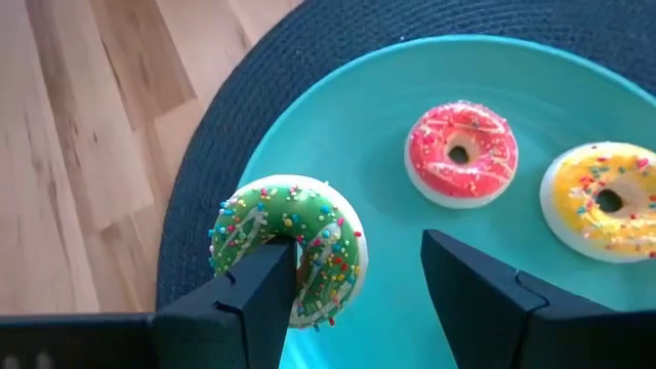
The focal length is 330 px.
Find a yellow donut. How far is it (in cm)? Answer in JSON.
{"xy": [608, 200], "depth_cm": 14.6}
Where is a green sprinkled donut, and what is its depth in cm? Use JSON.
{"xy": [328, 231], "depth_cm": 9.7}
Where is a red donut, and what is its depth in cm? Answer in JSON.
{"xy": [462, 154], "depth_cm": 16.1}
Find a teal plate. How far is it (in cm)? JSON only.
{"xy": [391, 92], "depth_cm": 16.8}
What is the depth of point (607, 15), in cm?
18.2
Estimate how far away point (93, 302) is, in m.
0.173
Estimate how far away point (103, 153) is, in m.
0.200
